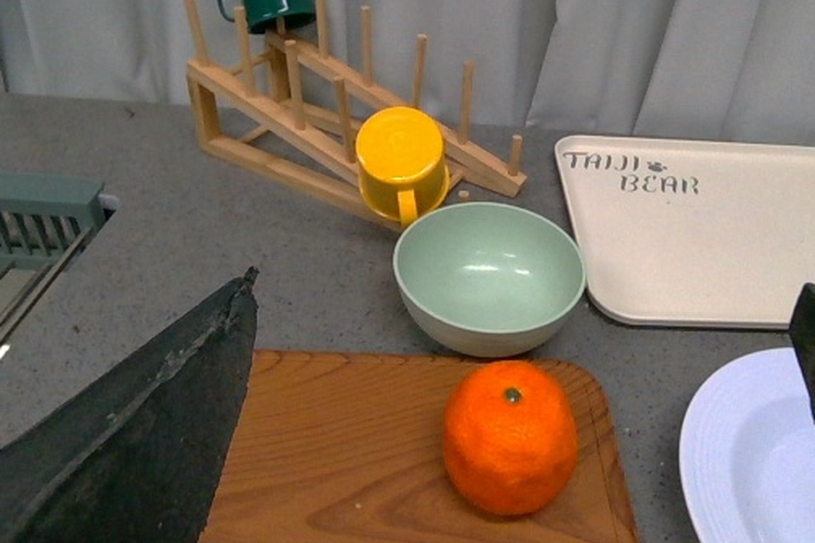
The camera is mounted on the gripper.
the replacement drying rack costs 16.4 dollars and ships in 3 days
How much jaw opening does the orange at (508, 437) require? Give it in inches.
Around 2.8 inches
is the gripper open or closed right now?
it's open
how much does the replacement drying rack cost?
it costs 16.4 dollars.
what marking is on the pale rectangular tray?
dark lettering saying "taiji bear"
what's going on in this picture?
a robot gripper is over a grey speckled countertop with an orange fruit on a wooden board, a green bowl, a white plate, a pale tray and a wooden rack holding mugs.
